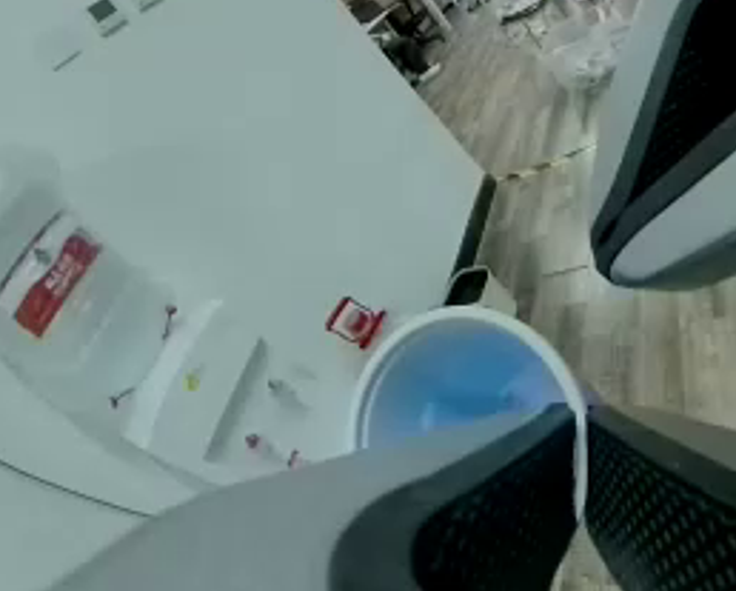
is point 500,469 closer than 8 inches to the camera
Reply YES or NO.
YES
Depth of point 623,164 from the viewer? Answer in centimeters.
9.2 centimeters
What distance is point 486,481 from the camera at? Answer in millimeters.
78 millimeters
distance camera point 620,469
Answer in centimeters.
8.9 centimeters
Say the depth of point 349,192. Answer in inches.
57.4 inches
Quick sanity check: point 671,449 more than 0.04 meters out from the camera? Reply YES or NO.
YES
